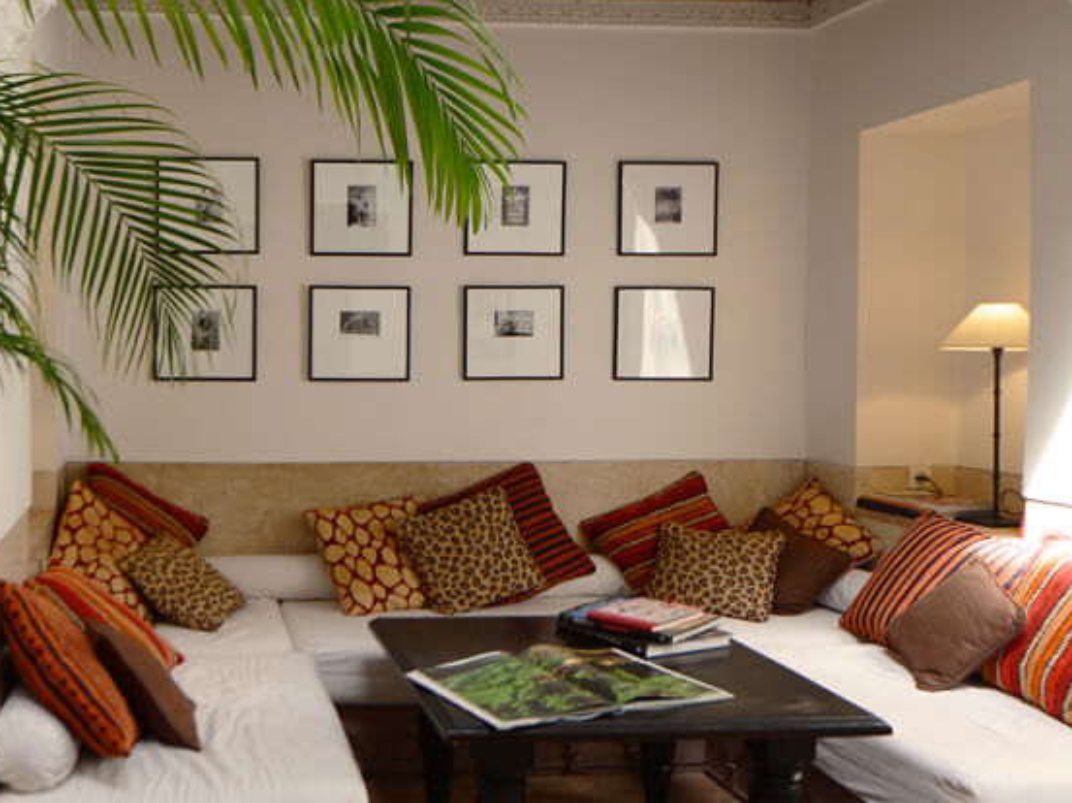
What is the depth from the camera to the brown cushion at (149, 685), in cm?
339.5
